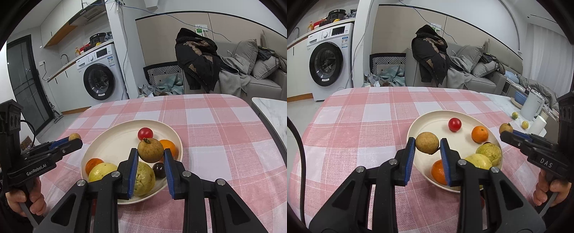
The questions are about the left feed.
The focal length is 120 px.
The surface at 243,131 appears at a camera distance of 0.187 m.
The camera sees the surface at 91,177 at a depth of 0.132 m.
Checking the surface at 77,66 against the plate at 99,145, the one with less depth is the plate at 99,145.
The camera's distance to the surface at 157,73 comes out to 1.615 m.
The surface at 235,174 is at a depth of 0.123 m.
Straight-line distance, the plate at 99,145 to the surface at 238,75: 1.080 m.
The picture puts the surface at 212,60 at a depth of 0.722 m.
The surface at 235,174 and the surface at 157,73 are 1.660 m apart.
